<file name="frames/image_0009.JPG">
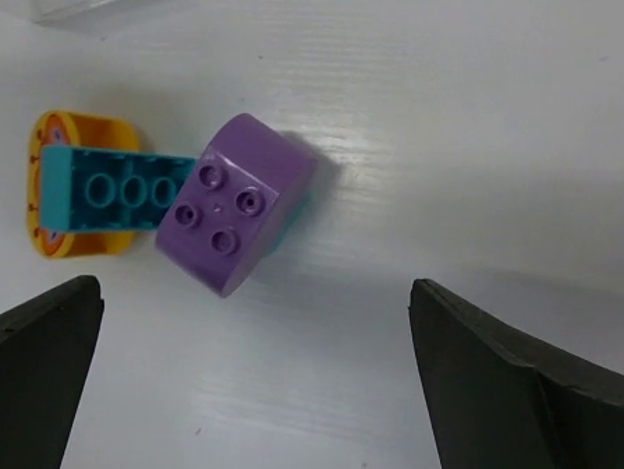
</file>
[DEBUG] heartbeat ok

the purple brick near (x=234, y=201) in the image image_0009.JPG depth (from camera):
18 cm
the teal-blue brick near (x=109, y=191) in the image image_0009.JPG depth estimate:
21 cm
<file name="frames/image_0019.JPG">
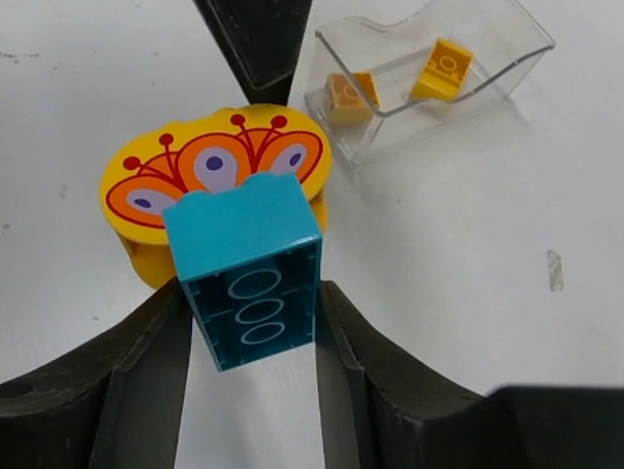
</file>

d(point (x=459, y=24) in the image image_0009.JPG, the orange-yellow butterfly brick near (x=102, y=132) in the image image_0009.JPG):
16 cm
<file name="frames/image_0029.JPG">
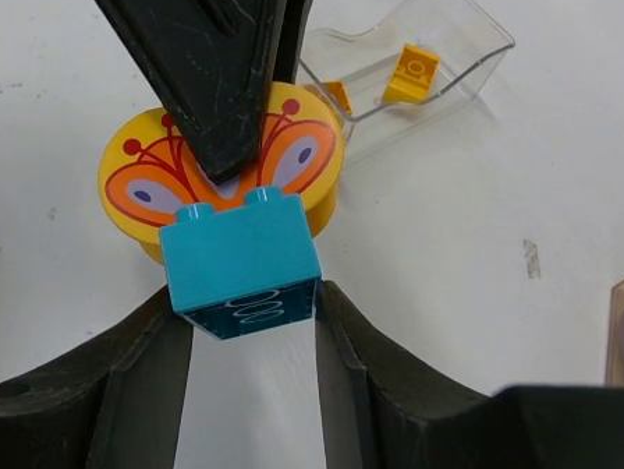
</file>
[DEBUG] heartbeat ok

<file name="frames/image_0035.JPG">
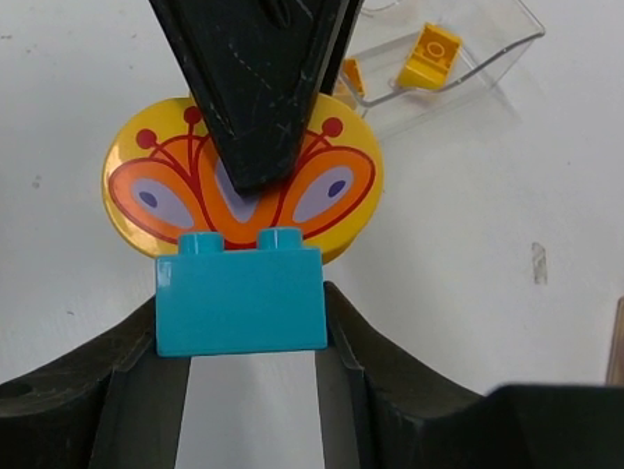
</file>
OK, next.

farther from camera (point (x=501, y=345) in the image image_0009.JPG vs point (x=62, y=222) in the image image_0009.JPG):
point (x=62, y=222) in the image image_0009.JPG
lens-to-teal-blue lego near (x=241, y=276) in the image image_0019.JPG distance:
12 cm
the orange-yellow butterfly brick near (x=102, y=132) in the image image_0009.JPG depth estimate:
23 cm
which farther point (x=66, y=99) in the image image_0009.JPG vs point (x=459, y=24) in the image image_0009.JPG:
point (x=66, y=99) in the image image_0009.JPG
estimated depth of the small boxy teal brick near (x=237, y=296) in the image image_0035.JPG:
11 cm
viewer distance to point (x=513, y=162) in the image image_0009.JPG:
22 cm
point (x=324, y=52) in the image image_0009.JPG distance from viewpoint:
23 cm
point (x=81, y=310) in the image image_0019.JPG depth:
31 cm
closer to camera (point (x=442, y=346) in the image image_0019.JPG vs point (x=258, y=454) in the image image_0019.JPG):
point (x=258, y=454) in the image image_0019.JPG
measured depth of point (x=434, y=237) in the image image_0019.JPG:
38 cm
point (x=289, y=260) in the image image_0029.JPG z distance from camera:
12 cm
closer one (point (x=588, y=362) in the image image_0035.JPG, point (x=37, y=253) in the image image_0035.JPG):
point (x=37, y=253) in the image image_0035.JPG
